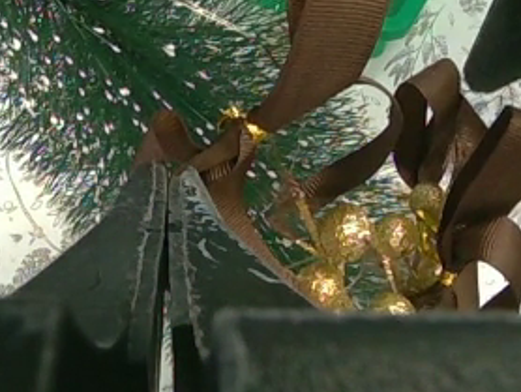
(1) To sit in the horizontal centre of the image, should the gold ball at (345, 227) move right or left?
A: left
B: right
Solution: A
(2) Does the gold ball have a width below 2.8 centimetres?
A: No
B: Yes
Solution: B
